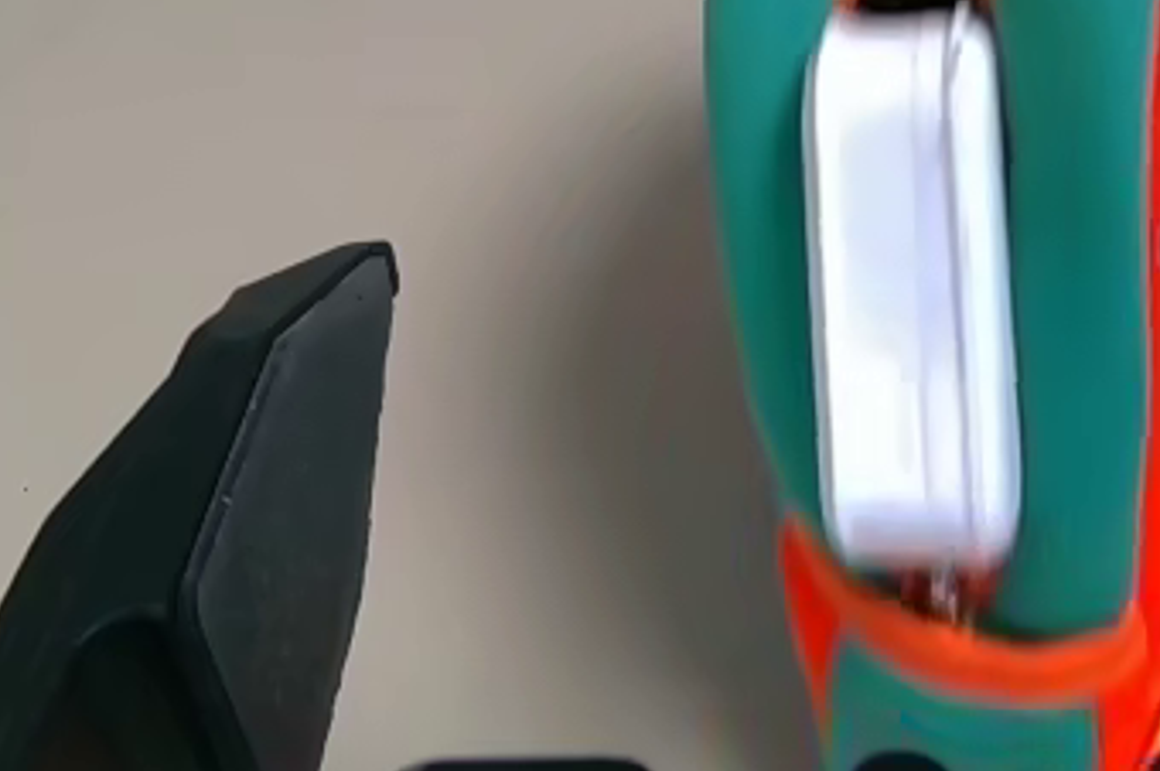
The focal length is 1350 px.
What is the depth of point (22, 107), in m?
0.457
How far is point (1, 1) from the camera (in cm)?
49.9
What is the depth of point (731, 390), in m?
0.402
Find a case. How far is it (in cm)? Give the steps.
Location: (916, 288)
Endpoints: (895, 18), (924, 567)
Span in the image = √((924 - 895)² + (567 - 18)²) = 550 px
Real span ≈ 8.7 cm
Depth = focal length · real span / span in the image = 1350 · 8.7 / 550 = 21.4 cm
